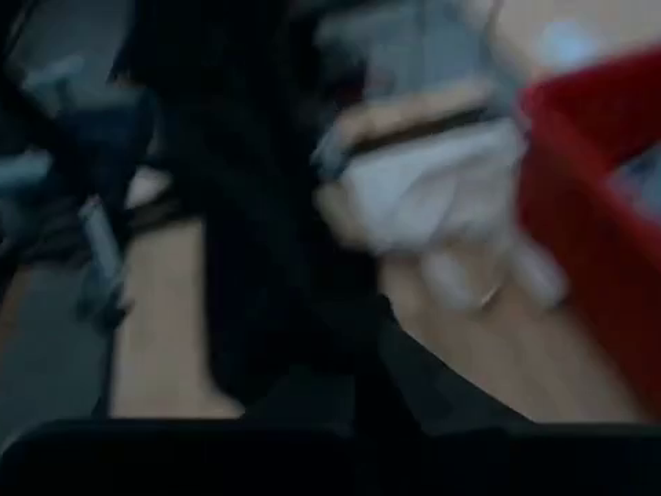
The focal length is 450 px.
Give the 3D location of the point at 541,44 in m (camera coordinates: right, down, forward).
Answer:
(0.430, -0.414, 0.920)

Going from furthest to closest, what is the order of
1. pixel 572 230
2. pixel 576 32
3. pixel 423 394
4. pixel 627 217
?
pixel 576 32 → pixel 572 230 → pixel 627 217 → pixel 423 394

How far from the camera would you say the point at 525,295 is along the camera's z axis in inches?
24.48

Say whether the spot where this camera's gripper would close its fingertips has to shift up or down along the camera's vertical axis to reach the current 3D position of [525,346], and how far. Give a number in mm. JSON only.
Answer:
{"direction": "down", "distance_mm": 107}

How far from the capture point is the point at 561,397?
53.5 centimetres

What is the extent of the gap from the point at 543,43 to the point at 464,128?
28.9cm

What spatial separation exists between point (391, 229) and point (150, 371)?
41.7 centimetres

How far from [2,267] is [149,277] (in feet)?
1.038

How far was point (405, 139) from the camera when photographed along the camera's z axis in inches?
33.48

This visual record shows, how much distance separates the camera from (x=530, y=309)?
1.995 ft

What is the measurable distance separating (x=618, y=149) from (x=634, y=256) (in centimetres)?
25.6

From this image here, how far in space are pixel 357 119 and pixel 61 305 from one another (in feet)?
5.240

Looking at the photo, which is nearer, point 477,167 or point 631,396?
point 631,396

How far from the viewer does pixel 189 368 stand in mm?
641

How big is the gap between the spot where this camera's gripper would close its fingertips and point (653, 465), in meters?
0.076

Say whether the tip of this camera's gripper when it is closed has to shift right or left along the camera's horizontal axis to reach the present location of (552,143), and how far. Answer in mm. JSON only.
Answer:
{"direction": "right", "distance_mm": 232}

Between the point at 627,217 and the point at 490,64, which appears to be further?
the point at 490,64

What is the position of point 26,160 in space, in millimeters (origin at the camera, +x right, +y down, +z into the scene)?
(-908, -261, 1292)

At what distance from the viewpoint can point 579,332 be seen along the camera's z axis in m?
0.578

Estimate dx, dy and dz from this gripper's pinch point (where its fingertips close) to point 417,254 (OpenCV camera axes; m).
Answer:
(0.123, -0.010, 0.562)

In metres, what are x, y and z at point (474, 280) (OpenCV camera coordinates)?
(0.205, 0.046, 0.643)

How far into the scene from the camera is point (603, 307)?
1.653 ft

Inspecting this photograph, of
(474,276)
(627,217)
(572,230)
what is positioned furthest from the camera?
(474,276)

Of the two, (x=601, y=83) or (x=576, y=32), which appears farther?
(x=576, y=32)

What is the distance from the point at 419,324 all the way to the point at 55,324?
5.649 ft

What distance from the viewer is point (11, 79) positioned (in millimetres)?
579

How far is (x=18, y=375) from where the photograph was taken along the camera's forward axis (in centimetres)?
166.2
